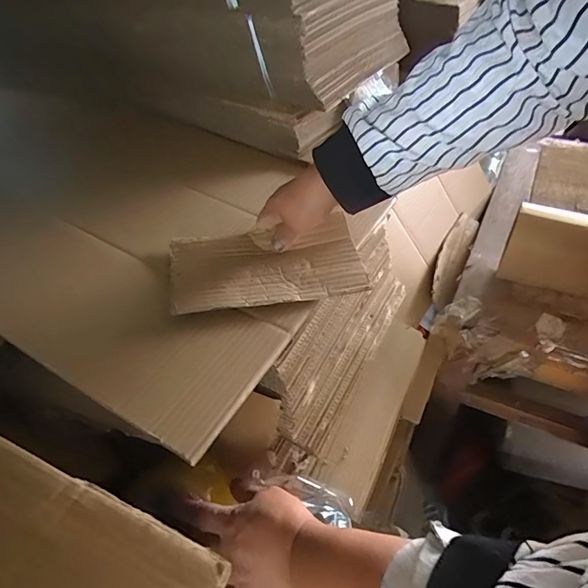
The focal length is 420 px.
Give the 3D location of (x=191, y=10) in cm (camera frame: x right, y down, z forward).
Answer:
(-18.7, -51.6, 76.1)

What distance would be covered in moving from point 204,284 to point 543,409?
679 mm

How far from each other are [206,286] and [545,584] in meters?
0.355

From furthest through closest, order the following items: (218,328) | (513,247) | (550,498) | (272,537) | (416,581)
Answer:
1. (550,498)
2. (513,247)
3. (218,328)
4. (272,537)
5. (416,581)

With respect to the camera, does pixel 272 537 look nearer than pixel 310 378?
Yes

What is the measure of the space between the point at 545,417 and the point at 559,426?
0.98 inches

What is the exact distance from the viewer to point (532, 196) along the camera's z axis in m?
1.046

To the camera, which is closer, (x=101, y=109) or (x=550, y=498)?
(x=101, y=109)

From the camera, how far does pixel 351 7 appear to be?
653 mm

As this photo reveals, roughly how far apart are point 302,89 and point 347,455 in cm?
52.2

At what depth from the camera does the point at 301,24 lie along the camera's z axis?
21.68 inches

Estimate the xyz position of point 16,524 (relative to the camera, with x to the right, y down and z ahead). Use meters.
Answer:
(-0.189, 0.157, 0.281)

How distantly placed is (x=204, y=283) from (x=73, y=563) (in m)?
0.261

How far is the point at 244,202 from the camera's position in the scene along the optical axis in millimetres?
584

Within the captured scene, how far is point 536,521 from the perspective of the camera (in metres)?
0.950

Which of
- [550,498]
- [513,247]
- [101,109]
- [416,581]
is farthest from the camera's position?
[550,498]

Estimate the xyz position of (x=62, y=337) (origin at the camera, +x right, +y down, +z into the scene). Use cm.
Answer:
(-24.9, 4.7, 44.6)

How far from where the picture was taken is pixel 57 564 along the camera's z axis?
0.858ft

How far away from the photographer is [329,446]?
508 mm

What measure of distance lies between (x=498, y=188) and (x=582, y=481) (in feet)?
2.266

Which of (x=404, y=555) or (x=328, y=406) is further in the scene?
(x=328, y=406)

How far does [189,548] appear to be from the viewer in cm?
26.1

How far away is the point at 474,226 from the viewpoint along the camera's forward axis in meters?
0.946
